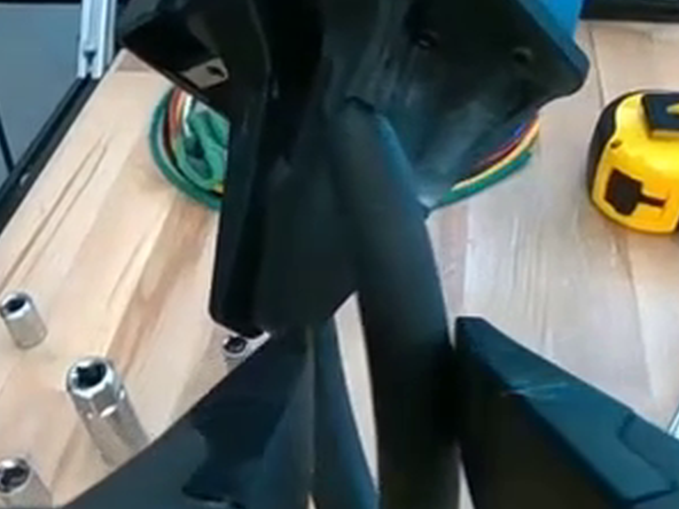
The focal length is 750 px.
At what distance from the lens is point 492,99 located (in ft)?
0.48

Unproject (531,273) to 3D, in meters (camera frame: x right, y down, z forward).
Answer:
(0.100, 0.010, 0.393)

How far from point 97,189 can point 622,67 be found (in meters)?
0.36

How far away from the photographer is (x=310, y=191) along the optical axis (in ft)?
0.46

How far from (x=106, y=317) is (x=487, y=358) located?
0.32 m

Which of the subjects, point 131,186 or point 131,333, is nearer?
point 131,333

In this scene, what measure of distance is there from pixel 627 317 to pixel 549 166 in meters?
0.12

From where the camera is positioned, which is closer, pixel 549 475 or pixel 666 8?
pixel 549 475

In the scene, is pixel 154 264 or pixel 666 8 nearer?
pixel 154 264

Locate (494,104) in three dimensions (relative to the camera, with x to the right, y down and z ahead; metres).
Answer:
(0.031, -0.030, 0.148)

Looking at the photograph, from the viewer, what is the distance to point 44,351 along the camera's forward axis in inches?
14.58

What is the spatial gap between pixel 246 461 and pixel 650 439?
0.124 feet

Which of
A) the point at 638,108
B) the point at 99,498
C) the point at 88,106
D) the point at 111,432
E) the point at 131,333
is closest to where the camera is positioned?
the point at 99,498

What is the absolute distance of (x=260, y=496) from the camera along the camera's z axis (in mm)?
65

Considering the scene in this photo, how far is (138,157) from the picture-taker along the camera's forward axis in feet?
1.54

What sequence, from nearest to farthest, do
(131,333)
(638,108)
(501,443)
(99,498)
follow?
(99,498) → (501,443) → (131,333) → (638,108)

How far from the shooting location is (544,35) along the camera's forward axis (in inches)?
5.38

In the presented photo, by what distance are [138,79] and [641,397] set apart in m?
0.39

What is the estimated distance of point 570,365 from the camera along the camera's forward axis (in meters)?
0.35

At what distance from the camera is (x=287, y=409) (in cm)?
8.0

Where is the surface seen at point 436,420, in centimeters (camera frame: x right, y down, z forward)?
(1.3, 2.3, 10.4)

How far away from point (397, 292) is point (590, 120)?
1.344 ft

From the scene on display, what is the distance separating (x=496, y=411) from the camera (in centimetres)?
8.5
